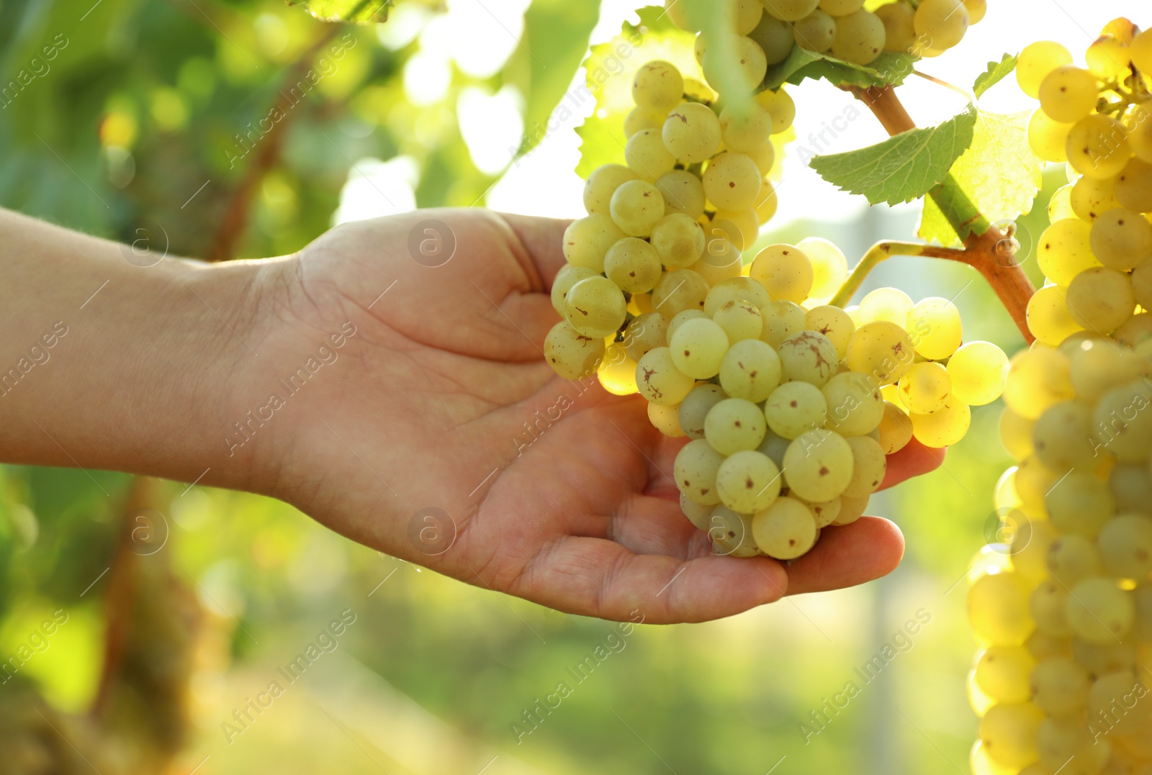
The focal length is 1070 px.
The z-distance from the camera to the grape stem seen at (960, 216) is 10 inches.
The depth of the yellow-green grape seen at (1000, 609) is 9 inches.
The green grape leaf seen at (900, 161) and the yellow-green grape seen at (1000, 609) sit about 4 inches from each other.
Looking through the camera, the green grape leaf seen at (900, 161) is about 10 inches away.
